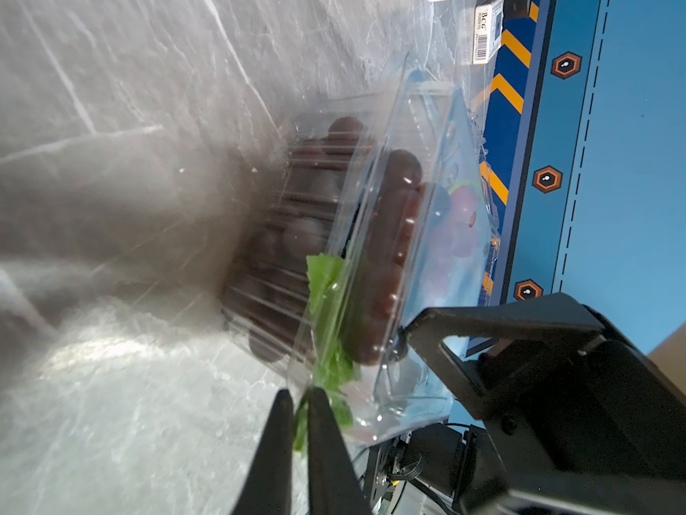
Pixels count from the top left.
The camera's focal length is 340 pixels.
For alignment with the stray leaf seen at (324, 283), what lateral step should the arm take? Use a full sentence.
The off-center distance of the stray leaf seen at (324, 283) from the gripper centerline is 0.7 cm to the right.
Tell me the up/down offset of the stray leaf seen at (324, 283) relative to the end effector's line of sight in the wrist image. Use a full sentence.
In the gripper frame, the vertical correction needed to align with the stray leaf seen at (324, 283) is 1.9 cm up.
What's the remaining forward stroke to the stray leaf seen at (324, 283)? Use a full sentence.
The axial distance from the jaws to the stray leaf seen at (324, 283) is 2.7 cm.
